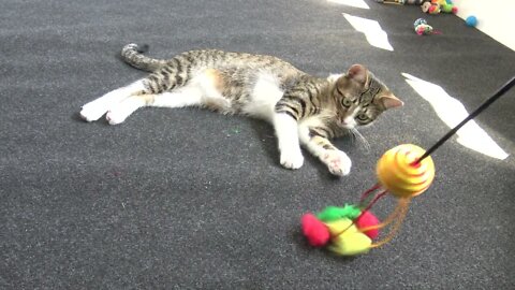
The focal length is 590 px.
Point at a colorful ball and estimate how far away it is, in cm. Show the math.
Location: (406, 171)
Endpoints: (377, 167), (433, 175)
Span in pixels = √((433 - 377)² + (175 - 167)²) = 57 px
Physical span ≈ 5.1 cm
Distance = focal length × physical span / span in pixels = 590 × 5.1 / 57 = 52.8 cm
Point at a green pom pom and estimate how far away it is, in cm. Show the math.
Location: (339, 213)
Endpoints: (317, 216), (361, 211)
Span in pixels = √((361 - 317)² + (216 - 211)²) = 44 px
Physical span ≈ 4.8 cm
Distance = focal length × physical span / span in pixels = 590 × 4.8 / 44 = 64.4 cm
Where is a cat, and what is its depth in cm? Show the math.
Location: (254, 98)
Endpoints: (87, 104), (402, 104)
Span in pixels = 402 - 87 = 315 px
Physical span ≈ 43.4 cm
Distance = focal length × physical span / span in pixels = 590 × 43.4 / 315 = 81.3 cm
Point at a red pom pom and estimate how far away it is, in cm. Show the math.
Location: (314, 230)
Endpoints: (304, 215), (324, 245)
Span in pixels = √((324 - 304)² + (245 - 215)²) = 36 px
Physical span ≈ 3.8 cm
Distance = focal length × physical span / span in pixels = 590 × 3.8 / 36 = 62.3 cm
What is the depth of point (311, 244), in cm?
61.7
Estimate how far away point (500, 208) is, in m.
0.719
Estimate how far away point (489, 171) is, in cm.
78.6
